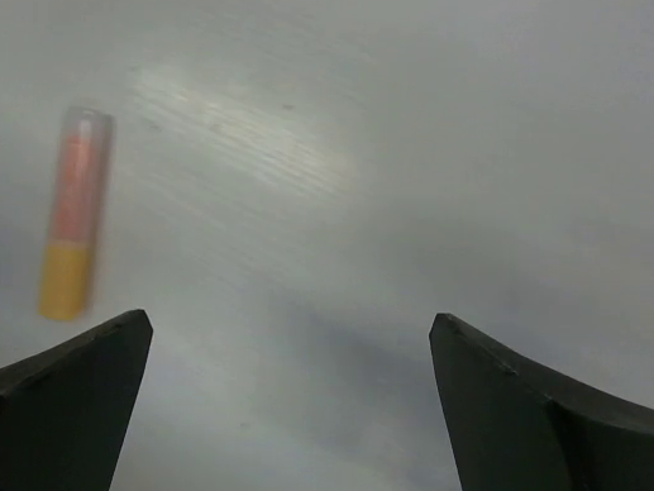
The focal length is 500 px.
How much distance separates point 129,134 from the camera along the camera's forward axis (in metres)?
0.268

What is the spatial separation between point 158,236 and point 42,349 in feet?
0.331

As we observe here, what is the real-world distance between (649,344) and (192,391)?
0.244 m

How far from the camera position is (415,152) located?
10.13 inches

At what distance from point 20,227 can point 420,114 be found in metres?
0.231

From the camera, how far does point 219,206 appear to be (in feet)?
0.877

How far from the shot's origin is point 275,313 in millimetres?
270

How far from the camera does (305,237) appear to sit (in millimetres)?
265

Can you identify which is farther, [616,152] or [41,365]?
[616,152]

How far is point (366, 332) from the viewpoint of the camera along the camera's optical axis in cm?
26.7

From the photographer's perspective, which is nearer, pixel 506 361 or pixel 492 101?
pixel 506 361

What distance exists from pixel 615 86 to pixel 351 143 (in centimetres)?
13.1

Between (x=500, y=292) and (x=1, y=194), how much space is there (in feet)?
0.925

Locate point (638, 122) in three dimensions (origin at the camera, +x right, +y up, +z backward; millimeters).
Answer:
(152, 60, -249)

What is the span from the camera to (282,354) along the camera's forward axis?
10.69 inches

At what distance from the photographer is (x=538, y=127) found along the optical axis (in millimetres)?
252

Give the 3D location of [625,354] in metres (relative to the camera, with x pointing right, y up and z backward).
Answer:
(0.153, -0.056, -0.258)

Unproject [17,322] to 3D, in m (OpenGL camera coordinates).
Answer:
(-0.183, -0.045, -0.282)

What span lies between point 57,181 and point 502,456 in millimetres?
267

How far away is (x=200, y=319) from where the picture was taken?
273 mm
